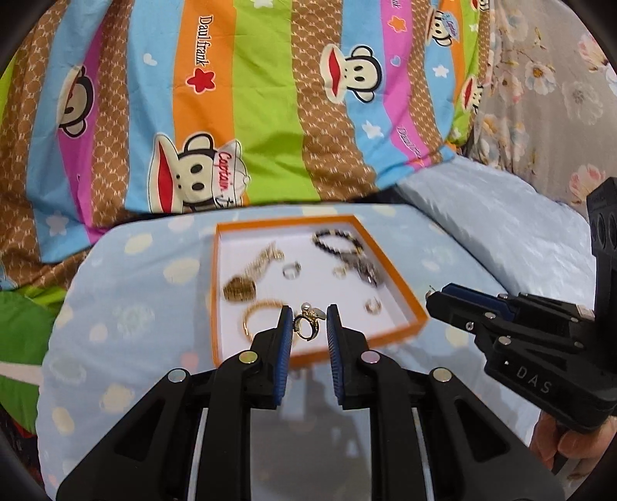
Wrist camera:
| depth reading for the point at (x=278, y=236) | 0.35 meters. |
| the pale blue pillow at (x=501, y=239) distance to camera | 0.35 meters. |
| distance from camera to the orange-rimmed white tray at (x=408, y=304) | 0.24 meters. |
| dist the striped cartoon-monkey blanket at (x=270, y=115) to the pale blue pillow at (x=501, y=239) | 0.54 meters. |
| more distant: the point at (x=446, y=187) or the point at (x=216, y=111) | The point at (x=446, y=187). |
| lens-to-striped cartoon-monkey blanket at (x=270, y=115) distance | 0.45 meters. |
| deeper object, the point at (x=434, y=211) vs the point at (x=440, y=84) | The point at (x=440, y=84). |
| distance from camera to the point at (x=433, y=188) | 0.48 meters. |
